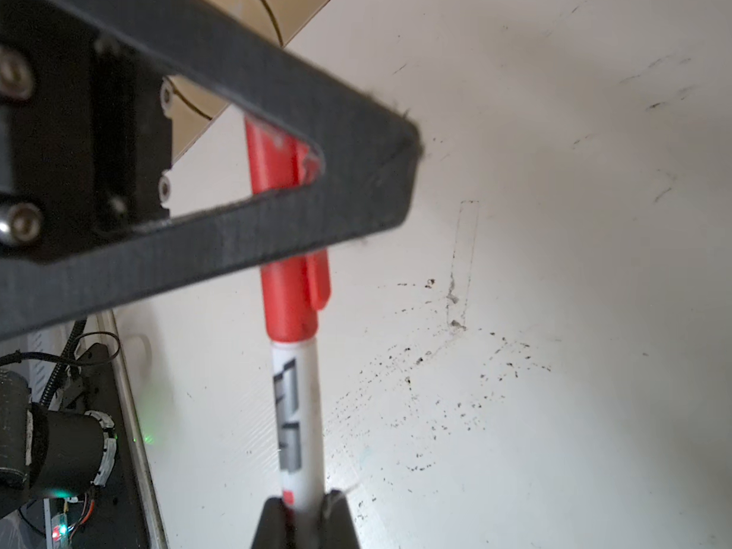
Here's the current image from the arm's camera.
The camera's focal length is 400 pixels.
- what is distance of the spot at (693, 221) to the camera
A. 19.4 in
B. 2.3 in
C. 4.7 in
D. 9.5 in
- D.
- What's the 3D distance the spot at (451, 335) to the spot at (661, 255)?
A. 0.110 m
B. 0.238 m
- A.
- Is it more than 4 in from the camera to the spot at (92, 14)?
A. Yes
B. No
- B.
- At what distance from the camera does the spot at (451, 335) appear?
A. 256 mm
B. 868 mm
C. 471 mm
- A.
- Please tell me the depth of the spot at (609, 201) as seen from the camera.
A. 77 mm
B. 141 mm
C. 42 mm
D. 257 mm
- D.
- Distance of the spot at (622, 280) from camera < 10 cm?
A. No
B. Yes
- A.
